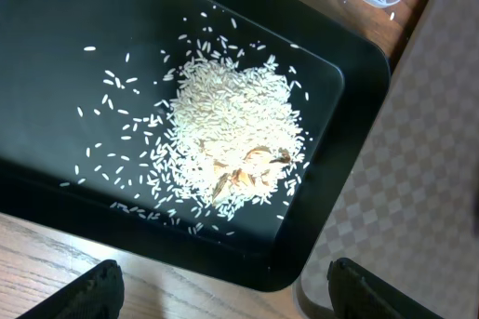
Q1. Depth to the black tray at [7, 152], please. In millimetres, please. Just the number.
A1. 207

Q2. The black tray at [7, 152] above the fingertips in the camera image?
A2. yes

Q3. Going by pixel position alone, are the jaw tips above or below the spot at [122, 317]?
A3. above

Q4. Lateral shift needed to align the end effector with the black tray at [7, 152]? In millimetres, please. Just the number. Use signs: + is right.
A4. -148

